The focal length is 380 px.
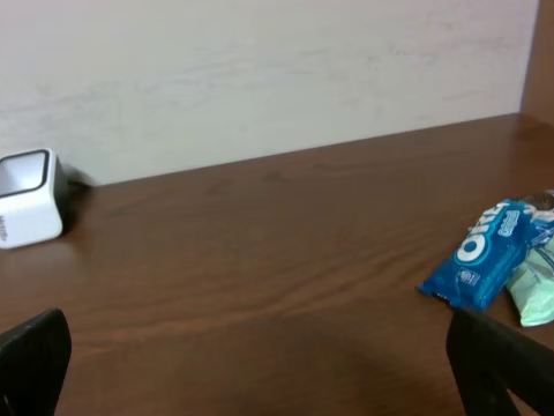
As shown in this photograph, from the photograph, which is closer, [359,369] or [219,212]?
[359,369]

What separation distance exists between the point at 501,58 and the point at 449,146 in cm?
17.6

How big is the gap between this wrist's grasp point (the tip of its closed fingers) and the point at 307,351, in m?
0.228

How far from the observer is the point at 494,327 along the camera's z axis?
0.083 meters

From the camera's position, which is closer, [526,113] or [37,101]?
[37,101]

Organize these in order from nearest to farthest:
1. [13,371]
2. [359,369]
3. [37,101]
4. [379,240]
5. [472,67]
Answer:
[13,371] → [359,369] → [379,240] → [37,101] → [472,67]

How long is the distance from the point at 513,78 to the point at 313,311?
0.591m

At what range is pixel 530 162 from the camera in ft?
1.803

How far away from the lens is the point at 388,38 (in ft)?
1.936

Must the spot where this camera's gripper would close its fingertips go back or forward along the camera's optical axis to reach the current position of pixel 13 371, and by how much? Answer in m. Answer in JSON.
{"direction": "back", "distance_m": 0.025}

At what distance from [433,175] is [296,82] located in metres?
0.250

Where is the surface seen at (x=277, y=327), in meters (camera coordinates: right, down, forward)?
(0.000, 0.105, 0.331)

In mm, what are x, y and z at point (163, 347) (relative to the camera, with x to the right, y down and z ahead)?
(-100, 123, 324)

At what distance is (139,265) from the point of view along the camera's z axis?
439 mm

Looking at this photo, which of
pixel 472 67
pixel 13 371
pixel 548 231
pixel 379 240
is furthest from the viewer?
pixel 472 67

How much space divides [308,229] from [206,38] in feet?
1.034

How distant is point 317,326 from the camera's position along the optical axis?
32.8cm

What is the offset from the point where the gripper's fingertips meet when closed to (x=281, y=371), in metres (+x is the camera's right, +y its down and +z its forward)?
(0.009, 0.093, 0.197)

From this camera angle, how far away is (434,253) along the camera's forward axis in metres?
0.395

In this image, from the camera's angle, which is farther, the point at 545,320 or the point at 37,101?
the point at 37,101

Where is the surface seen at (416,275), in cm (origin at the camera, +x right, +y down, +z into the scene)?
(13.4, 6.5, 37.0)

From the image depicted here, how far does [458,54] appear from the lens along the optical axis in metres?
0.627

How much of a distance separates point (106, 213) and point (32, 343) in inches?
21.26

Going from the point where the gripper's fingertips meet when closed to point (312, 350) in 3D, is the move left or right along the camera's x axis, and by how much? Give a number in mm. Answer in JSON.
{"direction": "right", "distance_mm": 34}

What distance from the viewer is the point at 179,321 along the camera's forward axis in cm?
34.9

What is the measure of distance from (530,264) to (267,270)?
237 mm

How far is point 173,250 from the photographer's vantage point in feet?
1.502
